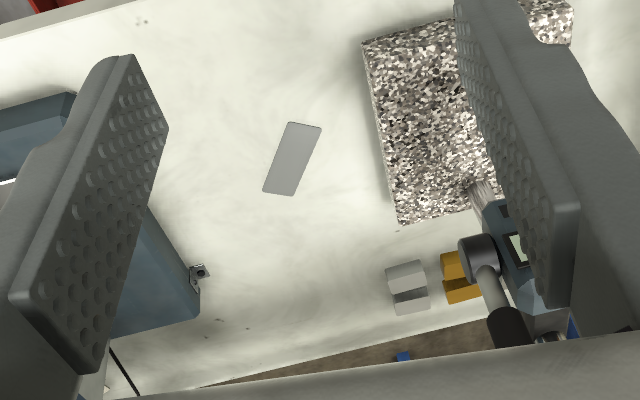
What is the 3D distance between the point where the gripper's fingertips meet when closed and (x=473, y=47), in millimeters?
47

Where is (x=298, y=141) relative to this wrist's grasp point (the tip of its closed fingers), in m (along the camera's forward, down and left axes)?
(0.600, -0.037, 0.022)

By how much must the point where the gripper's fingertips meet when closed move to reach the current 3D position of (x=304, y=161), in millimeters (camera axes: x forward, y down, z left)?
(625, -14, 15)

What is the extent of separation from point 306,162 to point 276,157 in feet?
0.133

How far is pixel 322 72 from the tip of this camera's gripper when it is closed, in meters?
0.548

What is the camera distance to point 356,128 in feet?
2.437

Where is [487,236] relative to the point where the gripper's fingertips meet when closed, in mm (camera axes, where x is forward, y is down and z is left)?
(382, 68, -153)

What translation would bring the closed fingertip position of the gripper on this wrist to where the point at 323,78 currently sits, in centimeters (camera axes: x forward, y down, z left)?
(54.3, -10.5, -0.9)

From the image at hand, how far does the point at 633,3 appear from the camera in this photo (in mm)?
672

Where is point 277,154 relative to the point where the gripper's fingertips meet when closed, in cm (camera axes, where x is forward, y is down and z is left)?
(61.0, -2.2, 4.9)

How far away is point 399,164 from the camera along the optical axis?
0.728 m

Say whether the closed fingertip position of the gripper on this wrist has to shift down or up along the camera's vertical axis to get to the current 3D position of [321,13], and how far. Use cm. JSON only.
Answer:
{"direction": "up", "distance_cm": 16.2}

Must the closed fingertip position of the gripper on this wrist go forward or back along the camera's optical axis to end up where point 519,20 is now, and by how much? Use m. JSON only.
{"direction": "back", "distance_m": 0.033}

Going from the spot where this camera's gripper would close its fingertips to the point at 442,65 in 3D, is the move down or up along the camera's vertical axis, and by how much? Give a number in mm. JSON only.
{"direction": "up", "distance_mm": 109}

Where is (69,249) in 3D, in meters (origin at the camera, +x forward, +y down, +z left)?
(0.095, 0.008, 0.040)

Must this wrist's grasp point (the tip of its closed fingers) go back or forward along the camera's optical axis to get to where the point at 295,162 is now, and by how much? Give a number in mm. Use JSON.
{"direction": "forward", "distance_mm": 624}

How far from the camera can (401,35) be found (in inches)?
25.38

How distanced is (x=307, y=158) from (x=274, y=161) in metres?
0.043

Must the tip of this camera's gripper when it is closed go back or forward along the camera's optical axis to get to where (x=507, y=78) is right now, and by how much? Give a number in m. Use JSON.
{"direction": "back", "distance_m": 0.045}

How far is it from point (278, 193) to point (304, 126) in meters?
0.116
